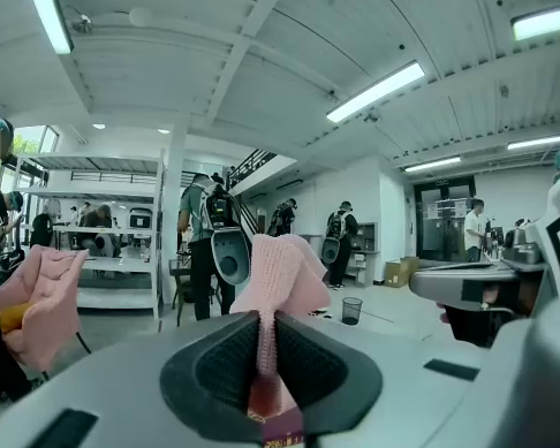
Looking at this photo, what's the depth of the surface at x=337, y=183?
I'd say 425.0cm.
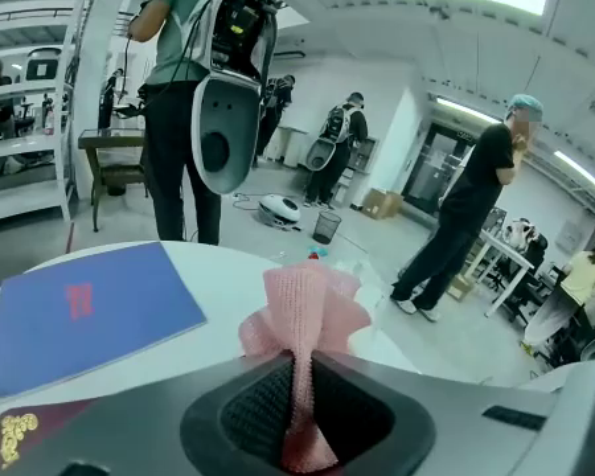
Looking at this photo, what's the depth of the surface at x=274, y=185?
I'd say 317.0cm.
